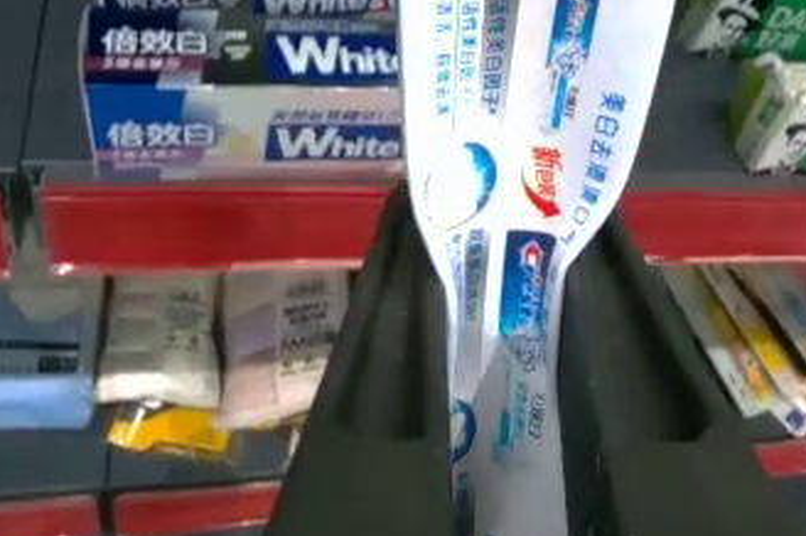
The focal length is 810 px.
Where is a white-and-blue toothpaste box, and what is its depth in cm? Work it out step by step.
Location: (227, 94)
Endpoints: (240, 13), (240, 175)
Span in the image = 175 − 13 = 162 px
True span ≈ 6.6 cm
Depth = focal length × true span / span in the image = 810 × 6.6 / 162 = 33.0 cm
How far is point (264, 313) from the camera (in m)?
0.724
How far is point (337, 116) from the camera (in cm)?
32.8
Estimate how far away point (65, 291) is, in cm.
71.2
